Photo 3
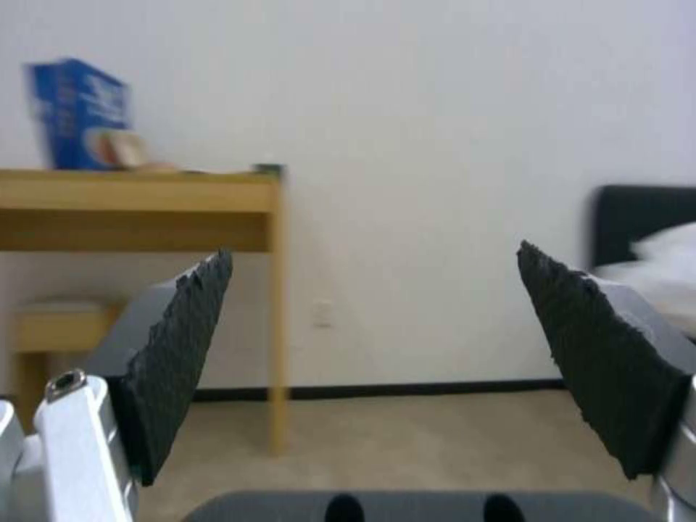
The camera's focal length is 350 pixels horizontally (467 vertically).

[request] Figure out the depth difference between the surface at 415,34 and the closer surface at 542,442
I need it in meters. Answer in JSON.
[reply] {"value_m": 0.38}
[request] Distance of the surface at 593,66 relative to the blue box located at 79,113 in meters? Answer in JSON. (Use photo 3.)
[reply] {"value_m": 2.43}
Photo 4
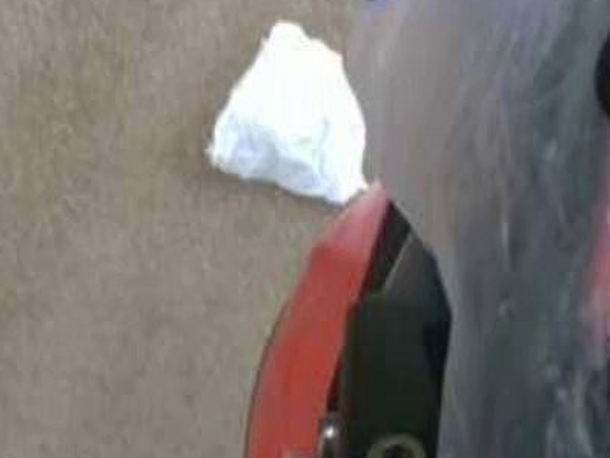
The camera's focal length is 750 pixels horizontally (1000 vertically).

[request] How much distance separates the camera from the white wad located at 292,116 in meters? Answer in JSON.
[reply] {"value_m": 0.48}
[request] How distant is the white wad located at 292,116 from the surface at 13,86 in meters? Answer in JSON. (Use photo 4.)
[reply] {"value_m": 0.16}
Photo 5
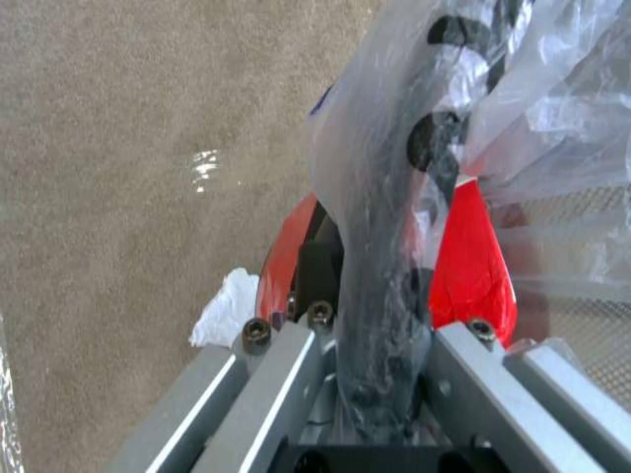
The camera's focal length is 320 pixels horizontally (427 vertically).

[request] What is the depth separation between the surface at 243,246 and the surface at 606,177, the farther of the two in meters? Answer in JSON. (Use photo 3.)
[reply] {"value_m": 0.26}
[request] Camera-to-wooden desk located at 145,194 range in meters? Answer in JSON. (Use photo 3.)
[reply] {"value_m": 1.27}
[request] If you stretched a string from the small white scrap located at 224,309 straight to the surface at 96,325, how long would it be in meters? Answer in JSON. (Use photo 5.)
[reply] {"value_m": 0.14}
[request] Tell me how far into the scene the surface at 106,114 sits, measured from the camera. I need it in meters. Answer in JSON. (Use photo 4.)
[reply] {"value_m": 0.47}
